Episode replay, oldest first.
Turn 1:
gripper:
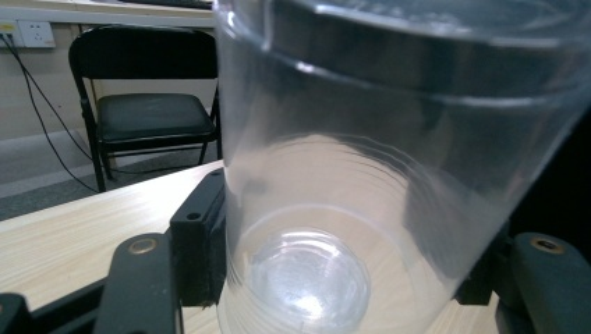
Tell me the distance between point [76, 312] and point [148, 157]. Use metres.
1.541
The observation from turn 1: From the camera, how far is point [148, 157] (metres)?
1.451
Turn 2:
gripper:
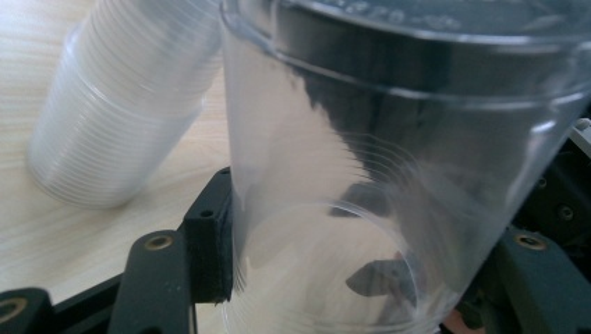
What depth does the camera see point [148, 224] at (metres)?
0.212
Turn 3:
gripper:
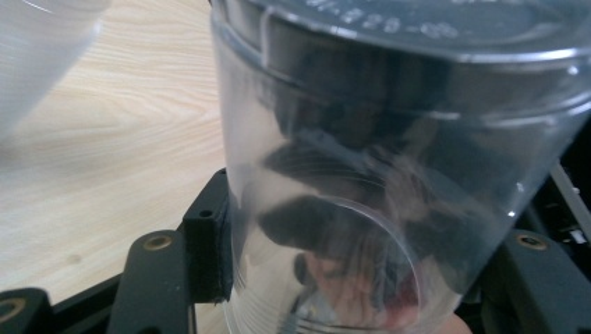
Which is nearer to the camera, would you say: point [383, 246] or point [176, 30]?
point [383, 246]
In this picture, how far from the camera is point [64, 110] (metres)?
0.208
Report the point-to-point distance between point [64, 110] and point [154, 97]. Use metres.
0.093
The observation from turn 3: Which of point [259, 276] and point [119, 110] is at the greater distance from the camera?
point [119, 110]
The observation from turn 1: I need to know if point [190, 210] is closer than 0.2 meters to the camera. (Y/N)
Y
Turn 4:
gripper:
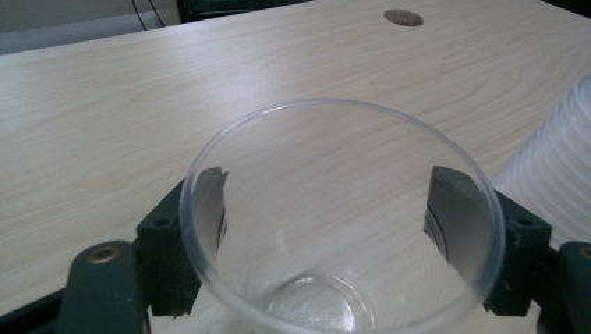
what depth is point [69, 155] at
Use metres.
0.189
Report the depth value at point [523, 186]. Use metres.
0.128
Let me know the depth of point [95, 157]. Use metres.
0.190
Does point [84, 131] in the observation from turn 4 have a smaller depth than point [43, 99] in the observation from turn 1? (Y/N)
Y
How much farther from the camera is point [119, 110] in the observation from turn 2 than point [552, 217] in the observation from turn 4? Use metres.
0.026
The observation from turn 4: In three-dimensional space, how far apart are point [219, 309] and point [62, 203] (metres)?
0.109
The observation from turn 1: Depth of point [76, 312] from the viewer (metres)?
0.060
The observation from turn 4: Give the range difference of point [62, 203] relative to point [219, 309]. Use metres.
0.030
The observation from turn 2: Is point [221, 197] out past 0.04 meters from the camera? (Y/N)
Y
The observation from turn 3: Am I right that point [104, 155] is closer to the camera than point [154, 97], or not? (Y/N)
Y
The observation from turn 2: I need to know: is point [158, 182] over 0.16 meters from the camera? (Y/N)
Y
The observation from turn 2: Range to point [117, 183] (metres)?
0.182
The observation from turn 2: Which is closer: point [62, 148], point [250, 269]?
point [250, 269]
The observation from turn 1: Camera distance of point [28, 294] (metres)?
0.272
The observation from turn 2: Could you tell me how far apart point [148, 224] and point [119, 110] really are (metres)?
0.099
